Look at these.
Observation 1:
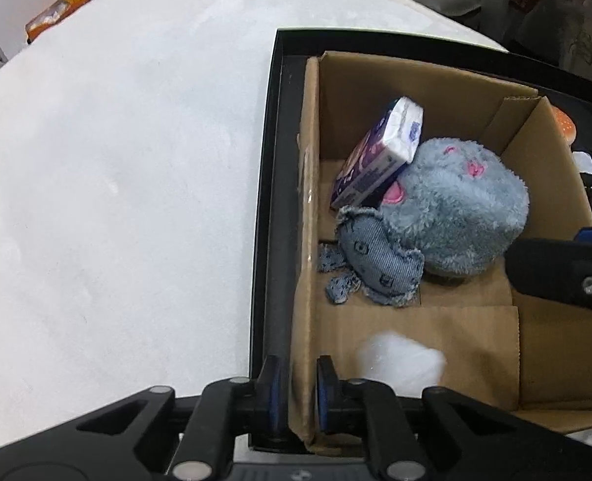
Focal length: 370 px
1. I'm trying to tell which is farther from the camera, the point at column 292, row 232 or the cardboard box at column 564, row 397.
the point at column 292, row 232
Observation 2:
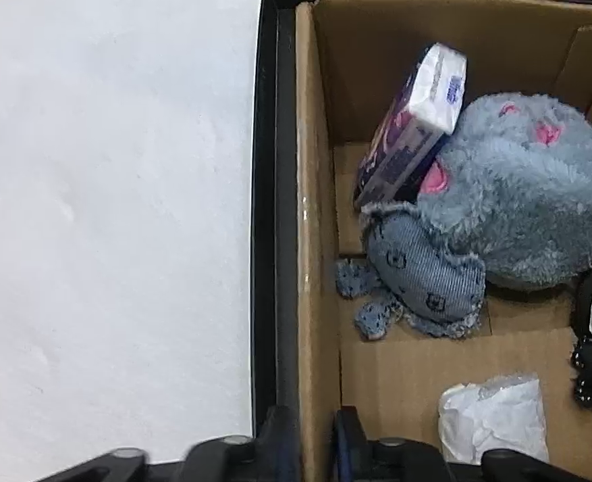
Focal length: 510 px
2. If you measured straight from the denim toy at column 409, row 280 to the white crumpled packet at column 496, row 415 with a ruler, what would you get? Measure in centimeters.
around 6.4 centimetres
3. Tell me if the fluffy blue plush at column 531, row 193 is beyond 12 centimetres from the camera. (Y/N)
Y
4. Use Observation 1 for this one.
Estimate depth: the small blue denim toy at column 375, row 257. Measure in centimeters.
around 19.7 centimetres
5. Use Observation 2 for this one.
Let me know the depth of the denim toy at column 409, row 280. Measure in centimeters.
around 19.6 centimetres
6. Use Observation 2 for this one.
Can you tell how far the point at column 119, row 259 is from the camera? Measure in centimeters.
around 26.4 centimetres
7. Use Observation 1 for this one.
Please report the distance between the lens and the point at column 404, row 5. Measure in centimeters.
around 37.8 centimetres
